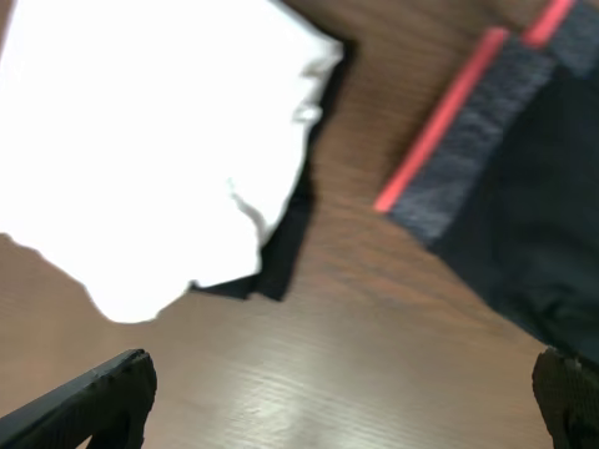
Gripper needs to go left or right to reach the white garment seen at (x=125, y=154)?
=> Left, I think.
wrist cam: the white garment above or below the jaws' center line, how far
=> Target offset 0.009m up.
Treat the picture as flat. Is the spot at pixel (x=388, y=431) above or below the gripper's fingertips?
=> The spot at pixel (x=388, y=431) appears below the gripper's fingertips in the picture.
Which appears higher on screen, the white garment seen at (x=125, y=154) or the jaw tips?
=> In the photo, the white garment seen at (x=125, y=154) appears higher than the jaw tips.
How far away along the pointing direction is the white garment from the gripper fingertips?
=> Around 0.147m forward.
